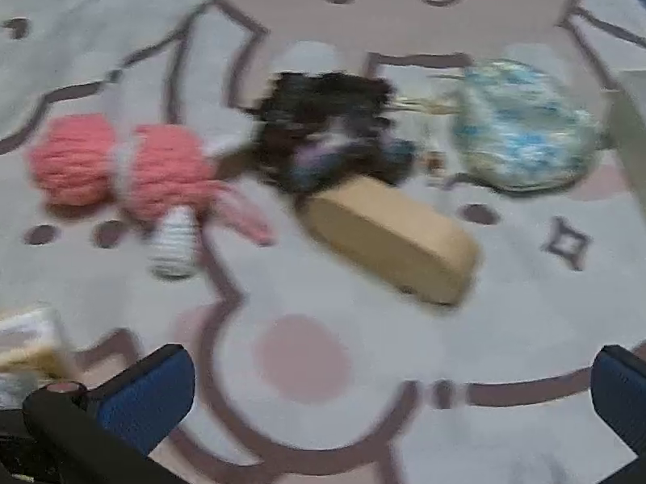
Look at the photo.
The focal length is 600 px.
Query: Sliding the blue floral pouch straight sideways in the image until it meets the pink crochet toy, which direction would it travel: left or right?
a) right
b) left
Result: b
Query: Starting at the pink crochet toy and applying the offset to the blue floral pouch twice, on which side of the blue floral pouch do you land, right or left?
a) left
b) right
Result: b
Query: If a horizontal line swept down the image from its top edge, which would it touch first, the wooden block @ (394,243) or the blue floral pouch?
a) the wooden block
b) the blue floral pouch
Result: b
